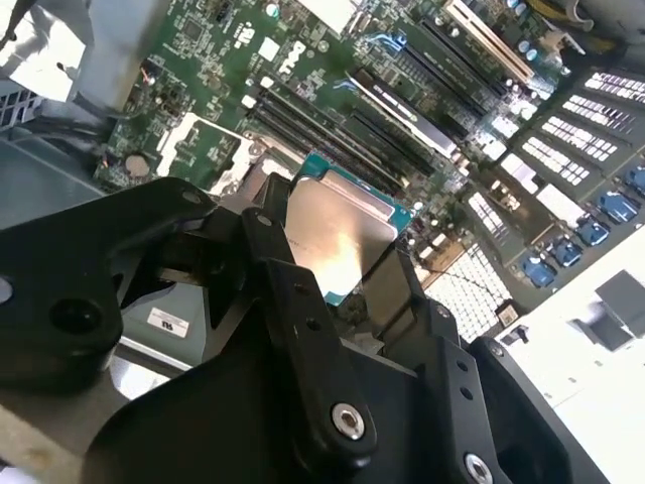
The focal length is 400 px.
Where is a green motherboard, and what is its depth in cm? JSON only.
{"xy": [289, 73], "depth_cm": 31.3}
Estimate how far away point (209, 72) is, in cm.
31.3
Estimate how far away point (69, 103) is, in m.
0.34
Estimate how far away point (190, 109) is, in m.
0.33
